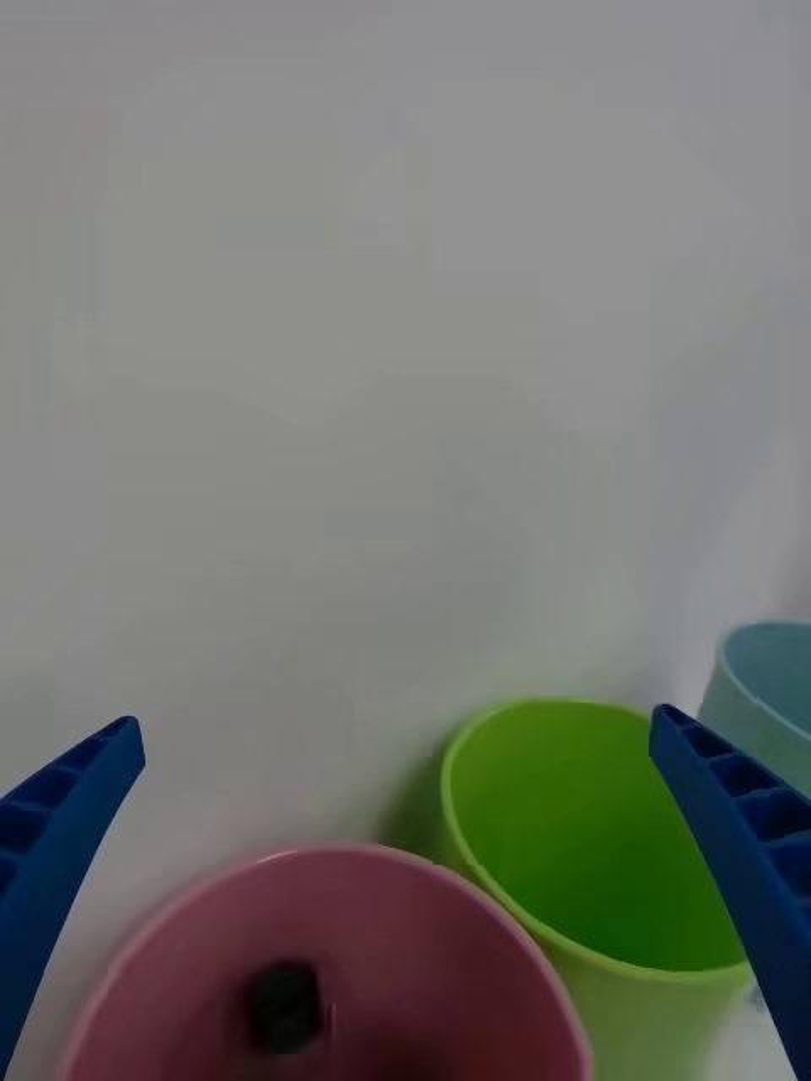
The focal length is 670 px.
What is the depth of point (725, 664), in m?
0.44
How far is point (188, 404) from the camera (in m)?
0.20
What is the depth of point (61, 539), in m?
0.19
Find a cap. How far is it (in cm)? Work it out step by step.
Pixel: (284, 1002)
Endpoints: (245, 1014), (320, 1002)
Size in the image = sqrt((320 - 245)^2 + (1014 - 1002)^2) = 76 px
Real size ≈ 3.1 cm
Distance from the camera = focal length * real size / size in the image = 670 * 3.1 / 76 = 27.3 cm
